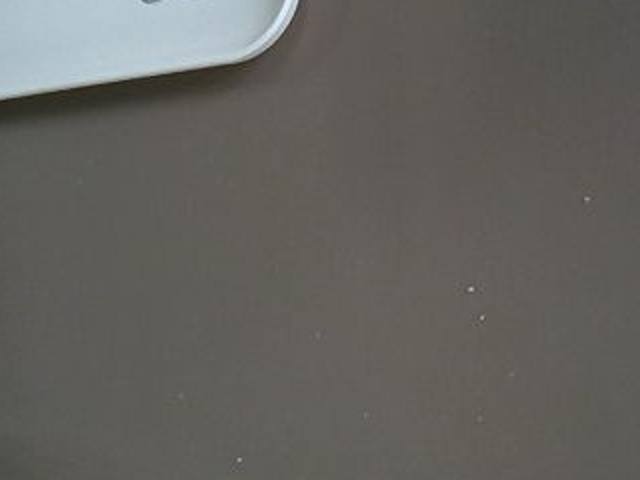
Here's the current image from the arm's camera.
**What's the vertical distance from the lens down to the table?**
around 32.5 centimeters

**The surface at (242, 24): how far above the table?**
around 0.0 centimeters

